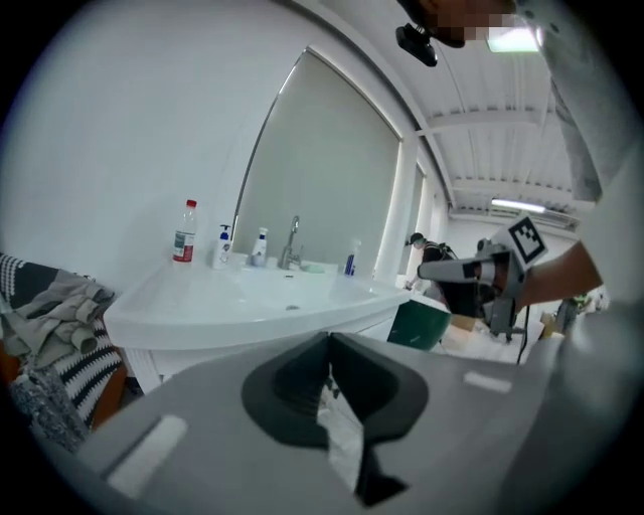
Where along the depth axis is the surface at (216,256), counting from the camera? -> 49.8 centimeters from the camera.
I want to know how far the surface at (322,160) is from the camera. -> That's 99.9 centimeters.
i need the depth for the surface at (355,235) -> Roughly 138.6 centimeters.
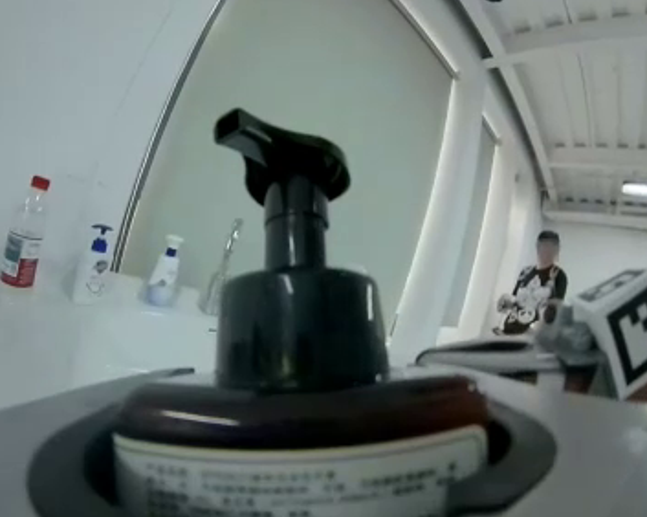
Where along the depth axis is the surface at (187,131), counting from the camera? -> 74.9 centimeters from the camera.
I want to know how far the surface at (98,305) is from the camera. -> That's 45.8 centimeters.
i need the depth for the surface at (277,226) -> Roughly 10.3 centimeters.
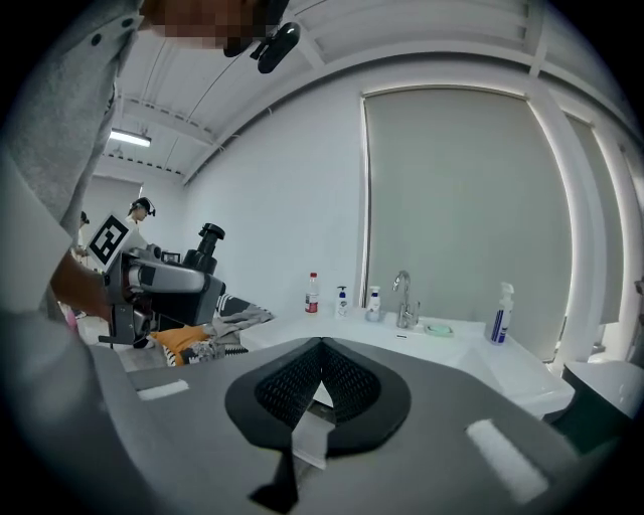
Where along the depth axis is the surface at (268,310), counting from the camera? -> 110.3 centimeters from the camera.
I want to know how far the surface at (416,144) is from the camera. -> That's 77.8 centimeters.
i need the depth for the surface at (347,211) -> Roughly 82.8 centimeters.
